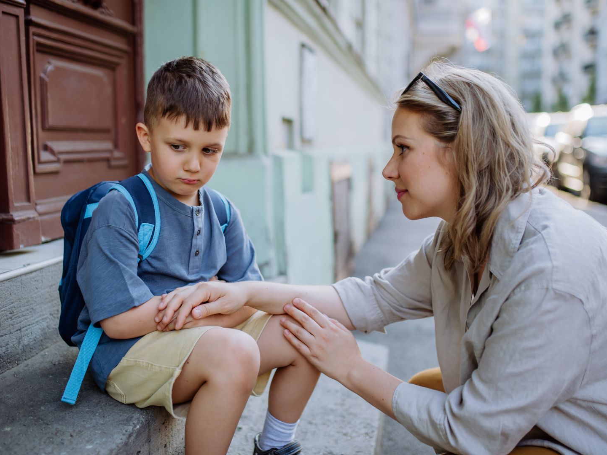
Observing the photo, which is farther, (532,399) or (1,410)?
(1,410)

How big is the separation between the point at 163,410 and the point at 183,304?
13.7 inches

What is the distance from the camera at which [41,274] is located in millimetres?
1931

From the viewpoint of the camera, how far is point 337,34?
4.65 m

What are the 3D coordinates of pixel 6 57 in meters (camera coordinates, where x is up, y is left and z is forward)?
(0.64, 1.11, 2.01)

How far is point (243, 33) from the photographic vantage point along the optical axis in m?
2.93

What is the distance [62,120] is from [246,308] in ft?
4.40

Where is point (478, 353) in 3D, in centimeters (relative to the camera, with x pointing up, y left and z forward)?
(-33, -46, 140)

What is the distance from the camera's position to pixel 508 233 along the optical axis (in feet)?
4.54

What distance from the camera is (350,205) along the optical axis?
18.4 ft

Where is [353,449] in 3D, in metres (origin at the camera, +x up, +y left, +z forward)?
(-0.88, -0.20, 2.12)

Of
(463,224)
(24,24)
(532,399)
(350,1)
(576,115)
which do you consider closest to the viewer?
(532,399)

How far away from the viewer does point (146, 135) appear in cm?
170

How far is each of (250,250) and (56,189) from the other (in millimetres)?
1056

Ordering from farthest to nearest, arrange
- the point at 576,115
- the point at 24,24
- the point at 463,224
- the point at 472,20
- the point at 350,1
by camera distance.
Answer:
the point at 472,20 → the point at 576,115 → the point at 350,1 → the point at 24,24 → the point at 463,224

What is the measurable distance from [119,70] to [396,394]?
2.22m

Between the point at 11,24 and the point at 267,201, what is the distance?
144 cm

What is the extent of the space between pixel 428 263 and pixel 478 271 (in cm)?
24

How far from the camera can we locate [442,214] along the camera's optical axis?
160 cm

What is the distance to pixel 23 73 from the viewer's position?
2.10 meters

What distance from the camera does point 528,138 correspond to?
1486 mm

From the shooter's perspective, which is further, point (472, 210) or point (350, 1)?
point (350, 1)

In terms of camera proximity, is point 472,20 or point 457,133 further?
point 472,20
